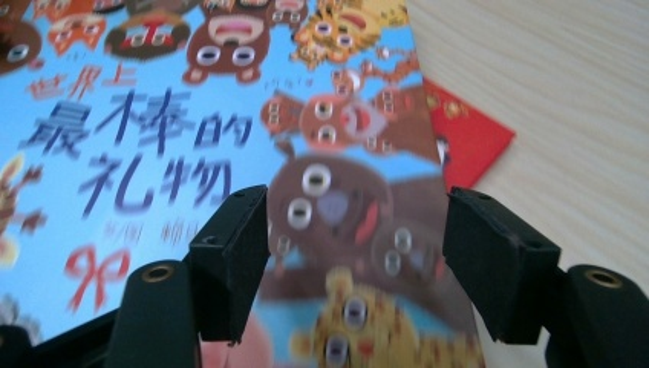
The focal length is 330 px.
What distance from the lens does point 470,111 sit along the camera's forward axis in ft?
0.59

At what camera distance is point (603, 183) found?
17.0 centimetres

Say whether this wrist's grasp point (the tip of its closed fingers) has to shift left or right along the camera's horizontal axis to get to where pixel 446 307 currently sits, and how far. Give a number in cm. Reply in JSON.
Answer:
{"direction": "right", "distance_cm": 3.3}

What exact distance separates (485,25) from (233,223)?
242 millimetres

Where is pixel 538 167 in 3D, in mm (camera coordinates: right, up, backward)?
(113, 8, -175)

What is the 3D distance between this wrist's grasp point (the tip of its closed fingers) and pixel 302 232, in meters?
0.02

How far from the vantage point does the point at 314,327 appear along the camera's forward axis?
109 millimetres

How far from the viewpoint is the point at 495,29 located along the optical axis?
23.0 centimetres

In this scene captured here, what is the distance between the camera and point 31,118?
0.15m

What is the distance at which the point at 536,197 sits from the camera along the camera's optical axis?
16.7cm

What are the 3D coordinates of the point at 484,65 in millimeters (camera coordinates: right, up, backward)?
(104, 76, -214)

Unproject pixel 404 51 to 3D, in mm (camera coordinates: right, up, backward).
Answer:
(42, 69, -174)

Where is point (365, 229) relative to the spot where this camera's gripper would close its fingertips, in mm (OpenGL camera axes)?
(7, -11, -13)

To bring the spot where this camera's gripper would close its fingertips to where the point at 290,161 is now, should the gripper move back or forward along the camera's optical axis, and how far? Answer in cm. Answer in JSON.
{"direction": "forward", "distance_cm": 2.8}

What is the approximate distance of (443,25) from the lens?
0.768ft

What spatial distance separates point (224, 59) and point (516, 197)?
0.538 feet

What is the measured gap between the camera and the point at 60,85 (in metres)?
0.16

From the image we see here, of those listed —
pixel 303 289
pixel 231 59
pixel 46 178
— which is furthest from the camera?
pixel 231 59

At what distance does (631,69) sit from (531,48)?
2.33 inches

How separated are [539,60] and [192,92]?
21.4 centimetres

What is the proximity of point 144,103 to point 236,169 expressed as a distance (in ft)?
0.20

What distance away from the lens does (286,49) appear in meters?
0.17

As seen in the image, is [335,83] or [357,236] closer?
[357,236]

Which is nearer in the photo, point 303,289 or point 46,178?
point 303,289

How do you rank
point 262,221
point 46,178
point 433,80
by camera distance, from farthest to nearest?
point 433,80, point 46,178, point 262,221

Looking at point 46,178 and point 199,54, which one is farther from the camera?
point 199,54

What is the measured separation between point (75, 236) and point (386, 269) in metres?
0.12
